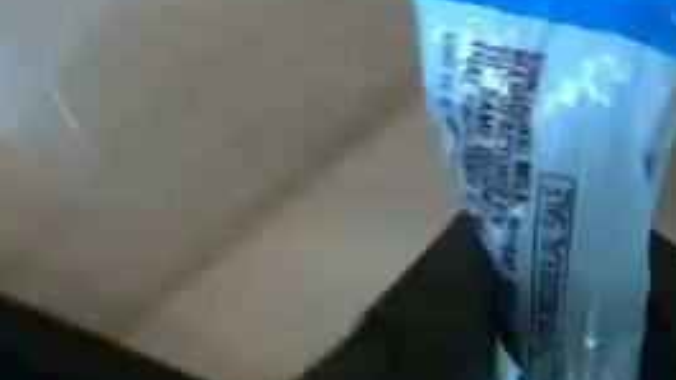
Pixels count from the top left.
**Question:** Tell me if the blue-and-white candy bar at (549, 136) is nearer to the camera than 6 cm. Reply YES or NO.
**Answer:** NO.

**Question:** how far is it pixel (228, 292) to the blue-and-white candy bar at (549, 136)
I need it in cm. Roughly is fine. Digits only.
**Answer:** 7

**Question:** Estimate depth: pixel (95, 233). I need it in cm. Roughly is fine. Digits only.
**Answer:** 13

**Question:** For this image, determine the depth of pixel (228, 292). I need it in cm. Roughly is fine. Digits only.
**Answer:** 14

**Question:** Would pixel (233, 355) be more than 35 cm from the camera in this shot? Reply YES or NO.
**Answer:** NO.

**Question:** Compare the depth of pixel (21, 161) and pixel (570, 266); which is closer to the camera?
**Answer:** pixel (570, 266)

